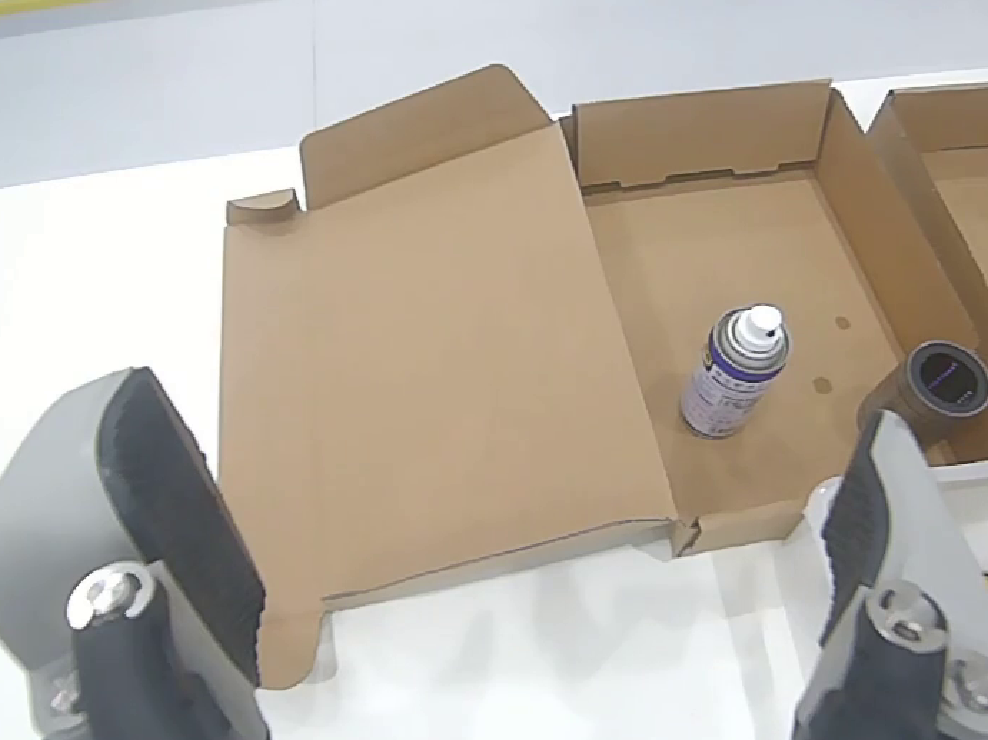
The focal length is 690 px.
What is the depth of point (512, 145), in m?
0.51
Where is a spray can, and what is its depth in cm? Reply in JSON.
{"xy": [731, 375], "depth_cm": 38.3}
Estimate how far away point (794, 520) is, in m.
0.40
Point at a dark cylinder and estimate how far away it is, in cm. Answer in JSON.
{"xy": [942, 390], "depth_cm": 41.1}
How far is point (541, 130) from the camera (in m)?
0.50
